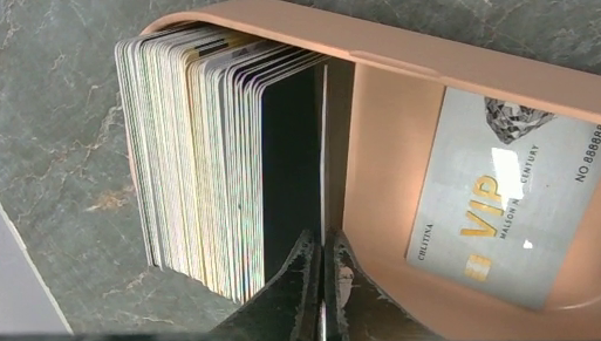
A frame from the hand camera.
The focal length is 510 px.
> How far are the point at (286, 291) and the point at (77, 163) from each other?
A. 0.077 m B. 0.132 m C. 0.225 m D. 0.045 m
C. 0.225 m
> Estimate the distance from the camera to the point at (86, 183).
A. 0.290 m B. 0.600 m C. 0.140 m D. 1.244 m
A. 0.290 m
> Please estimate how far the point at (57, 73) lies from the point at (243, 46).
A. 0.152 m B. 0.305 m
A. 0.152 m
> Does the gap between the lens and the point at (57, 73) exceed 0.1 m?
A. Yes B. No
A. Yes
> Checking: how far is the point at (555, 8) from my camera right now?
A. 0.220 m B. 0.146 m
B. 0.146 m
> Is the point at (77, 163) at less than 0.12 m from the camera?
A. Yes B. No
B. No
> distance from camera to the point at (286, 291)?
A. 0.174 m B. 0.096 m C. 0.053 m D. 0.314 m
B. 0.096 m
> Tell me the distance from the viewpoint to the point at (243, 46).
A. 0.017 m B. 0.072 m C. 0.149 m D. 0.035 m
C. 0.149 m
